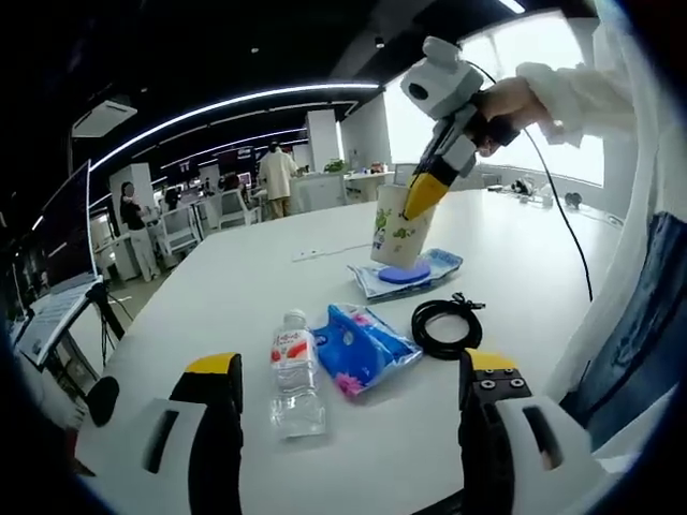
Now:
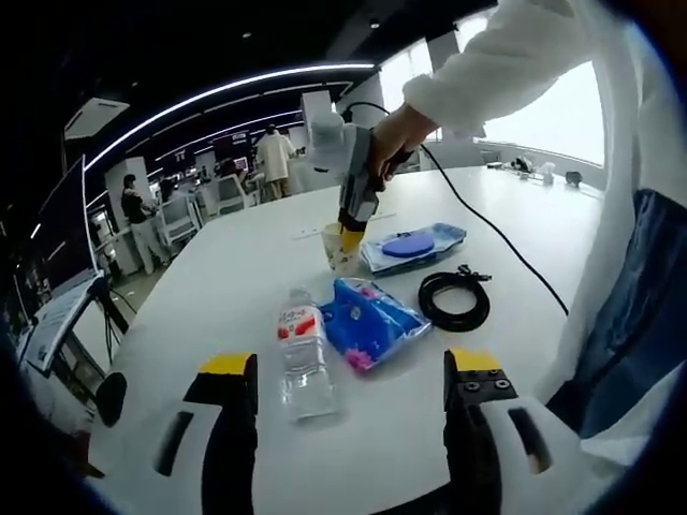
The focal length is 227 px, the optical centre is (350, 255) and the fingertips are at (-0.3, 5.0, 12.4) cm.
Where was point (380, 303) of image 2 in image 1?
[373, 329]
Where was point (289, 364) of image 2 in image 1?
[280, 385]
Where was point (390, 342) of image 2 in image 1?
[379, 369]
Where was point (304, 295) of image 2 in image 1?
[298, 319]
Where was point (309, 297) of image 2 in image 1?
[303, 321]
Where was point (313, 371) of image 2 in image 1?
[303, 394]
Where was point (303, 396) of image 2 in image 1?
[292, 416]
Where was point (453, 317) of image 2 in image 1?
[444, 345]
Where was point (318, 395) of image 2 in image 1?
[307, 416]
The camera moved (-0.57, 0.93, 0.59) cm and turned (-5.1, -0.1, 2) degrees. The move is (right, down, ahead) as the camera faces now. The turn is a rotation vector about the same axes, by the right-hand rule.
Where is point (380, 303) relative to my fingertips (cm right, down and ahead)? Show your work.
Same point in image 1: (373, 329)
Lens distortion: small
Without the rotation = (373, 329) rotated by (5.1, 0.1, -2) degrees = (375, 306)
Shift in x = 375 − 380 = -5 px, too small to triangulate
Estimated depth ≈ 31.0 cm
Right of the camera ≈ 4.2 cm
Down from the camera ≈ 6.7 cm
Offset = (right, down, depth) − fingertips = (4.2, 6.7, 31.0) − (-0.3, 5.0, 12.4) = (4.5, 1.7, 18.6) cm
Between the fingers? no
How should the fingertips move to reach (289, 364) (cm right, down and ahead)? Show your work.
Same point in image 1: (280, 385)
Lens distortion: too large to triangulate
Estimated depth ≈ 19.0 cm
Right of the camera ≈ -5.7 cm
Down from the camera ≈ 10.2 cm
Offset = (right, down, depth) − fingertips = (-5.7, 10.2, 19.0) − (-0.3, 5.0, 12.4) = (-5.4, 5.2, 6.6) cm
Between the fingers? no
